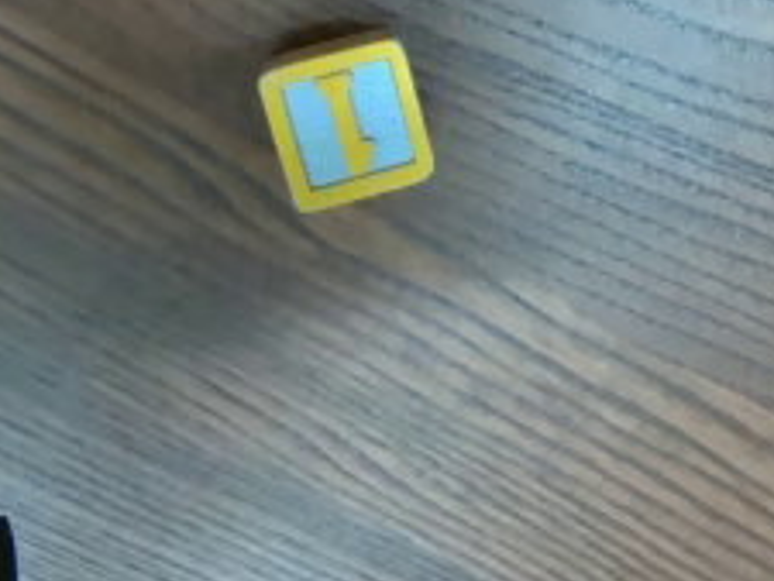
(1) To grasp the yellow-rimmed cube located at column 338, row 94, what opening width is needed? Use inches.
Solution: 1.1in
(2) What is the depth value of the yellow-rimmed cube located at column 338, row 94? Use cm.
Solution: 22.4cm
